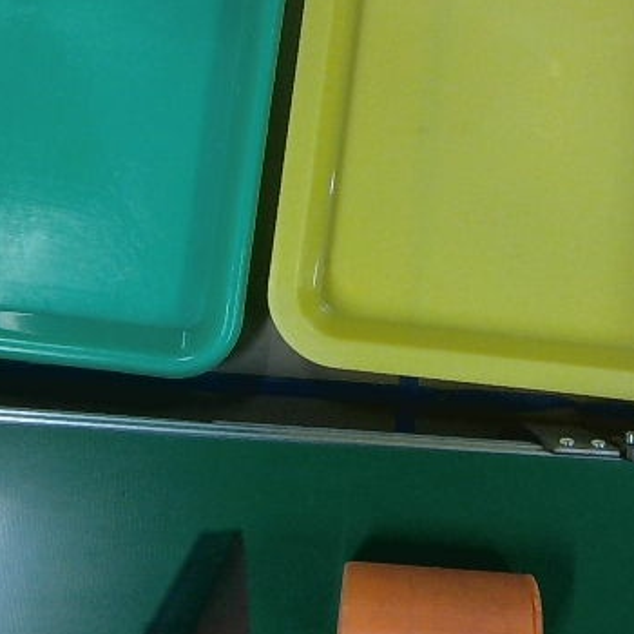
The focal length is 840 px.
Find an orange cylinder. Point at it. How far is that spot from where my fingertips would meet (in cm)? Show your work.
Where the fingertips would meet: pixel (494, 544), depth ~ 16.0 cm
Orange cylinder: pixel (412, 620), depth ~ 34.7 cm
Forward = object depth - fingertip depth = 34.7 - 16.0 = 18.7 cm
Right of the fingertips ~ -2.0 cm
Down from the fingertips ~ 9.9 cm
Distance = sqrt(forward**2 + right**2 + down**2) = sqrt(18.7**2 + (-2.0)**2 + 9.9**2) = 21.3 cm
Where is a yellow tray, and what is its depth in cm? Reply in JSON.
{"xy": [557, 95], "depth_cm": 44.6}
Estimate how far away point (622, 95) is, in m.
0.450
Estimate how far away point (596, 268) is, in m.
0.448
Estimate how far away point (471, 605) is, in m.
0.353
